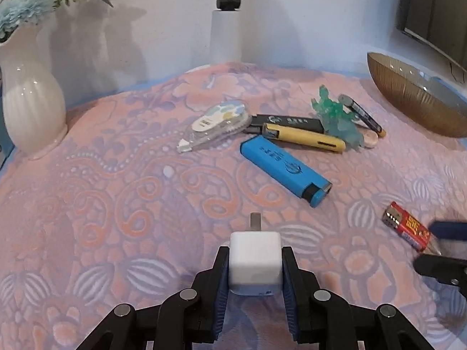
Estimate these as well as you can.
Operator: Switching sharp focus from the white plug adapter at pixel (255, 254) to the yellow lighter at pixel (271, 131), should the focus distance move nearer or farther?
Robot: Farther
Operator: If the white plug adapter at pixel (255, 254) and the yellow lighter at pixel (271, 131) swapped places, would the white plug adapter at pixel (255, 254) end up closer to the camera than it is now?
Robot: No
